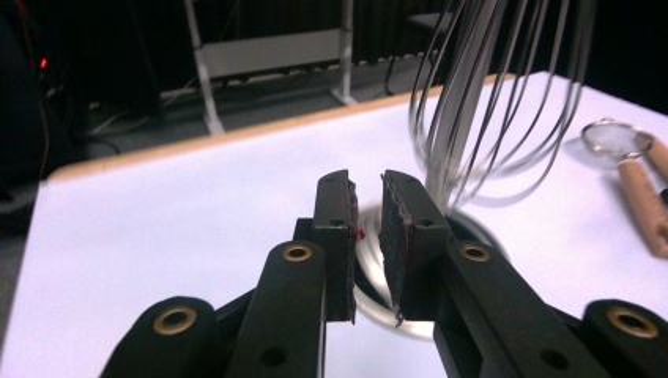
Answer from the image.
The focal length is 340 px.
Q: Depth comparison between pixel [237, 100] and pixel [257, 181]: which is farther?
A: Pixel [237, 100]
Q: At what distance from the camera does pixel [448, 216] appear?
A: Approximately 0.32 m
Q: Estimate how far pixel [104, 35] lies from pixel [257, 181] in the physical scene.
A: Approximately 1.52 m
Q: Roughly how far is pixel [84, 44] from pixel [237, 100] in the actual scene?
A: Approximately 0.72 m
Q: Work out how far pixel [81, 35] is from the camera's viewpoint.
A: Approximately 1.50 m
